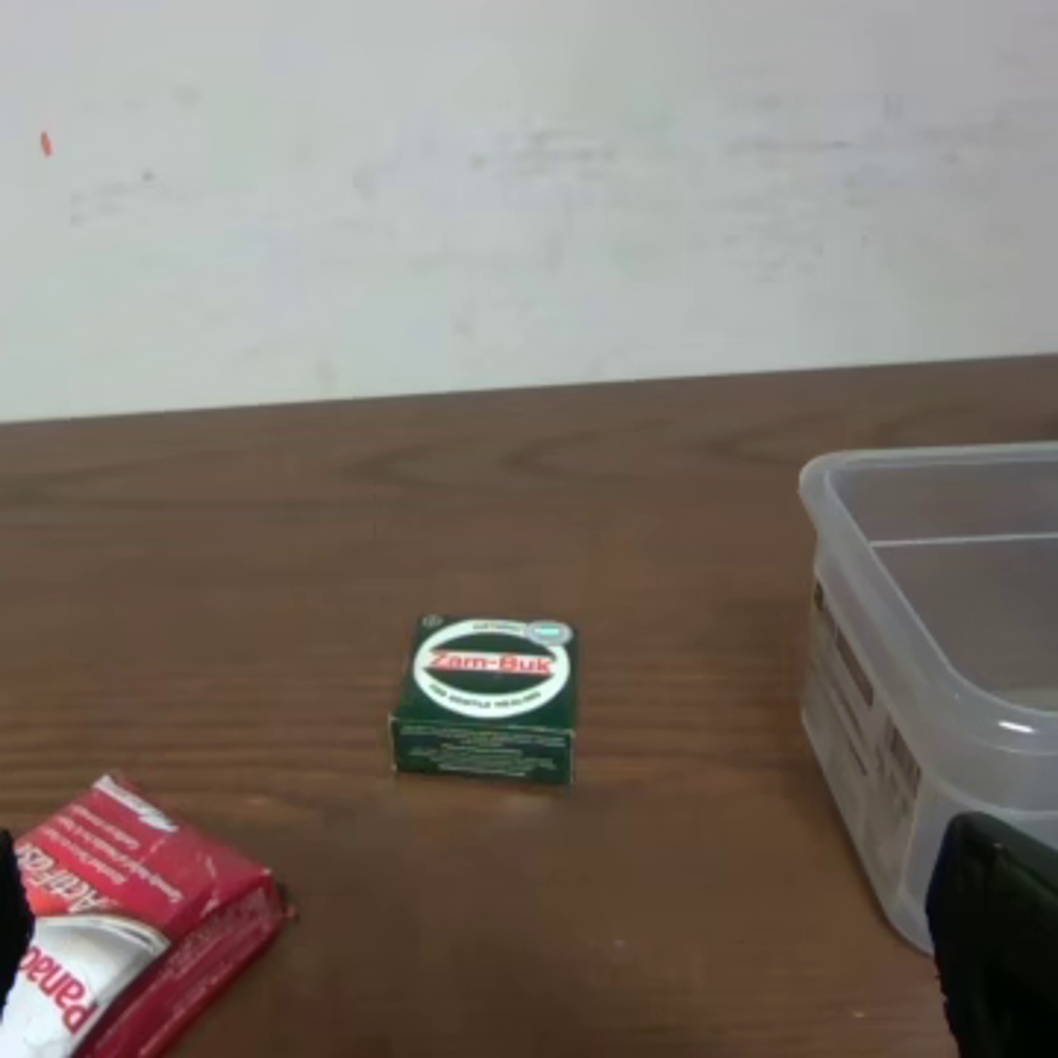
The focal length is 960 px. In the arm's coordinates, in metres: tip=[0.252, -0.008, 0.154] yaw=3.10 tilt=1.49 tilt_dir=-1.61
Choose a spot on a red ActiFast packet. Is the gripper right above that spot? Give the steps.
Red ActiFast packet: pixel (157, 906)
Where the gripper would land: below the image
Gap right in the image ≈ -0.081 m
Gap up in the image ≈ 0.099 m
Image right, in the arm's axes = (cos(yaw), sin(yaw)) = (cos(3.10), sin(3.10)) = (-0.999, 0.042)
Image up, in the arm's axes = (-sin(yaw), cos(yaw)) = (-0.042, -0.999)
Move = gap right × image right + gap up × image up = -0.081 × (-0.999, 0.042) + 0.099 × (-0.042, -0.999) = (0.077, -0.102) m
Goal = tip + move = (0.252, -0.008) + (0.077, -0.102) = (0.329, -0.110) m
Distance to move = √(0.077² + (-0.102)²) = 0.128 m
Lined up (within 0.02 m)? 0.128 ≥ 0.02, so no
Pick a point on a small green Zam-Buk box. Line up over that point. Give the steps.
Small green Zam-Buk box: pixel (483, 721)
Where the gripper would land: below the image
Gap right in the image ≈ 0.006 m
Gap up in the image ≈ 0.178 m
Image right, in the arm's axes = (cos(yaw), sin(yaw)) = (cos(3.10), sin(3.10)) = (-0.999, 0.042)
Image up, in the arm's axes = (-sin(yaw), cos(yaw)) = (-0.042, -0.999)
Move = gap right × image right + gap up × image up = 0.006 × (-0.999, 0.042) + 0.178 × (-0.042, -0.999) = (-0.013, -0.178) m
Goal = tip + move = (0.252, -0.008) + (-0.013, -0.178) = (0.239, -0.186) m
Distance to move = √((-0.013)² + (-0.178)²) = 0.178 m
Lined up before moving (within 0.02 m)? 0.178 ≥ 0.02, so no
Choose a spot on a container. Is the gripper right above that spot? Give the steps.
Container: pixel (1012, 553)
Where the gripper would land: below the image
Gap right in the image ≈ 0.188 m
Gap up in the image ≈ 0.210 m
Image right, in the arm's axes = (cos(yaw), sin(yaw)) = (cos(3.10), sin(3.10)) = (-0.999, 0.042)
Image up, in the arm's axes = (-sin(yaw), cos(yaw)) = (-0.042, -0.999)
Move = gap right × image right + gap up × image up = 0.188 × (-0.999, 0.042) + 0.210 × (-0.042, -0.999) = (-0.197, -0.202) m
Goal = tip + move = (0.252, -0.008) + (-0.197, -0.202) = (0.055, -0.210) m
Distance to move = √((-0.197)² + (-0.202)²) = 0.282 m
Lined up (within 0.02 m)? 0.282 ≥ 0.02, so no
